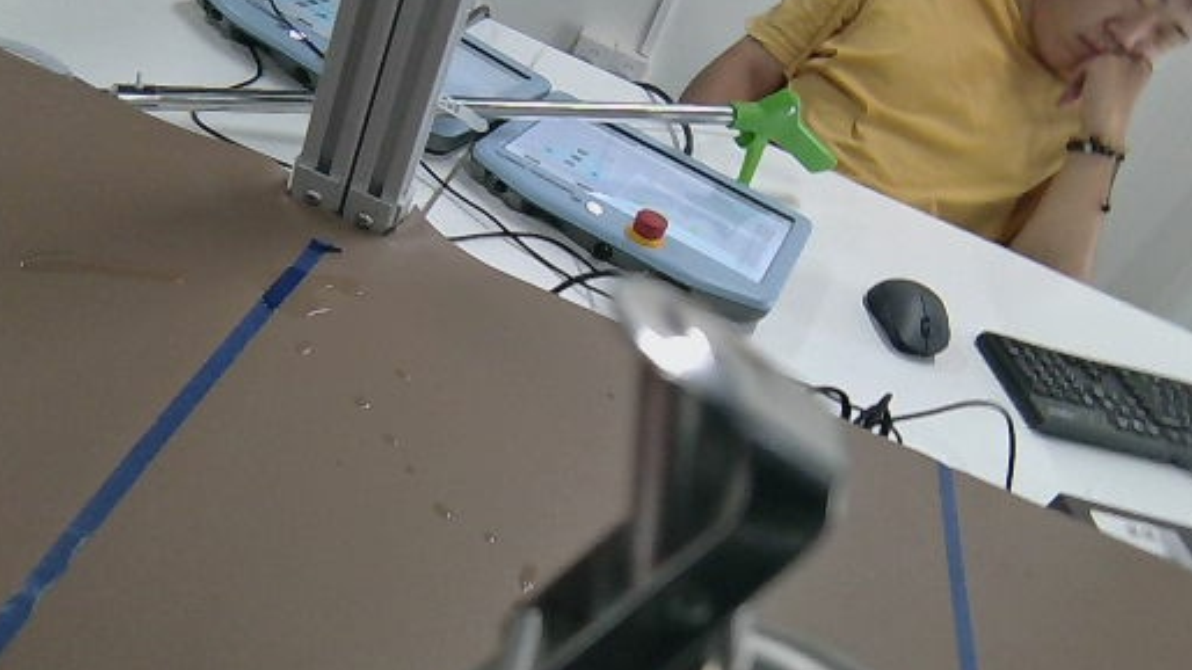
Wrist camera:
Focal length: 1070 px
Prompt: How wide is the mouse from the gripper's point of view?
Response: It measures about 68 mm.

